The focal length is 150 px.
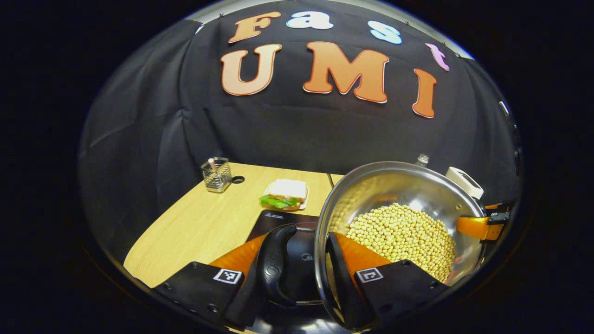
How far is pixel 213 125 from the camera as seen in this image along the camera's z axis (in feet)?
2.324

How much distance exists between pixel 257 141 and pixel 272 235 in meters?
0.661

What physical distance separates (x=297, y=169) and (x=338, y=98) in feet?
1.418

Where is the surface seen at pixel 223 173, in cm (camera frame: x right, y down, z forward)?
(-25.9, 1.7, 48.4)

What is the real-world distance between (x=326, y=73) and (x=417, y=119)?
0.487 m

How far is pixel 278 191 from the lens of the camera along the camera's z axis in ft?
1.443

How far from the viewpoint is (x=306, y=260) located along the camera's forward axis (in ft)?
0.741

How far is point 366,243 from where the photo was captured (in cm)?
15.5

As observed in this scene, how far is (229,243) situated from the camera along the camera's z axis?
0.923ft

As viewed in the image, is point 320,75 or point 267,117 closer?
point 320,75

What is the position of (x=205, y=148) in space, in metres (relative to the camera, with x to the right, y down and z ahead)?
(-0.527, -0.141, 0.740)

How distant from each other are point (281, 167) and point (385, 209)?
0.606 m

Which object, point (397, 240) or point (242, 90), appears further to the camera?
point (242, 90)

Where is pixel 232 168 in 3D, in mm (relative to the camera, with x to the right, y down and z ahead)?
(-297, -5, 647)

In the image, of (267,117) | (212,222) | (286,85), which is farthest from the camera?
(267,117)

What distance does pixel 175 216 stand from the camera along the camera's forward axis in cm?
31.4

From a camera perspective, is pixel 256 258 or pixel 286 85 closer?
pixel 256 258

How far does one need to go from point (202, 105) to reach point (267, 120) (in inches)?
16.05

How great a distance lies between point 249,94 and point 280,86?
0.156 m

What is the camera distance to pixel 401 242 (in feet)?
0.462

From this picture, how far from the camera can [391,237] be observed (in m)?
0.152

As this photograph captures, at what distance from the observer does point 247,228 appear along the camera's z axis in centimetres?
34.1

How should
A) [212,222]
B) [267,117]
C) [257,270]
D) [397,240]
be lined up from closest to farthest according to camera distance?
[257,270] < [397,240] < [212,222] < [267,117]
